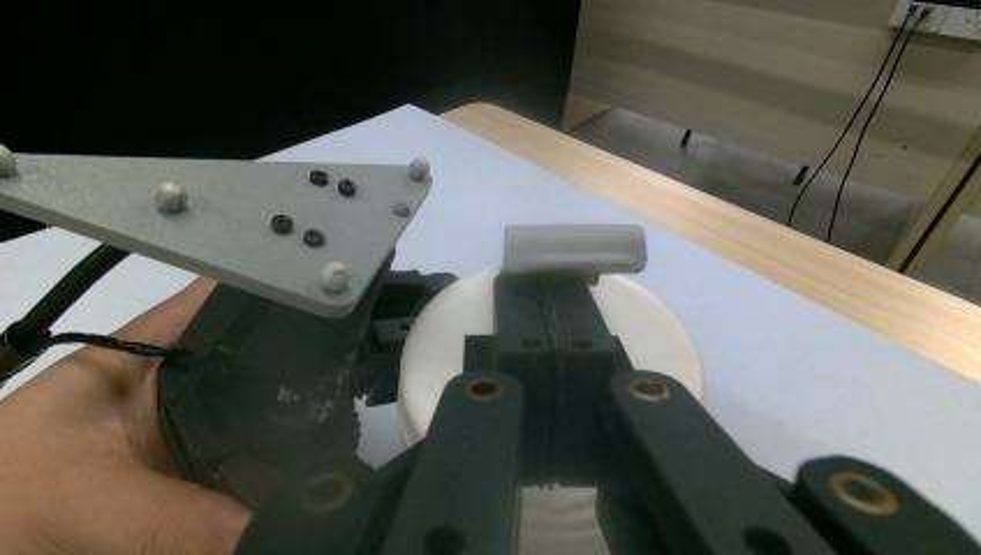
What's the end-to-end length of the small light-grey handle at column 572, row 248?

About 28 mm

Looking at this photo, what's the depth of the small light-grey handle at column 572, row 248?

About 102 mm

